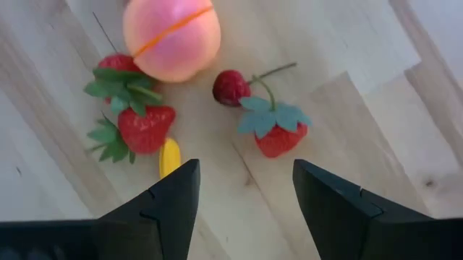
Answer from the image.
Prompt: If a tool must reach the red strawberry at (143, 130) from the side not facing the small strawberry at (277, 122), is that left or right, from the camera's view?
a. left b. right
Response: a.

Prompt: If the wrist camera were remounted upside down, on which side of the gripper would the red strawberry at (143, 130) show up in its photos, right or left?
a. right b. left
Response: a.

